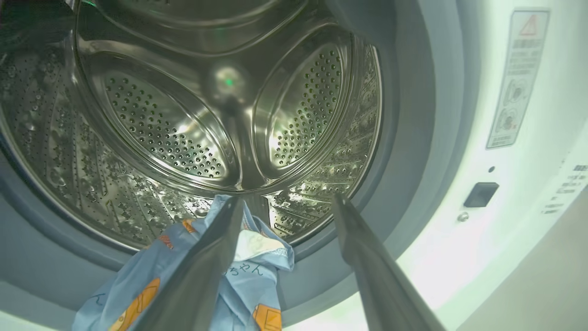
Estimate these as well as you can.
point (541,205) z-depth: 166mm.
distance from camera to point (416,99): 135mm.
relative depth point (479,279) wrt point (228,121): -236mm.
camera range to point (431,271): 214mm.
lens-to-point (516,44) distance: 116mm.
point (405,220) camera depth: 174mm.
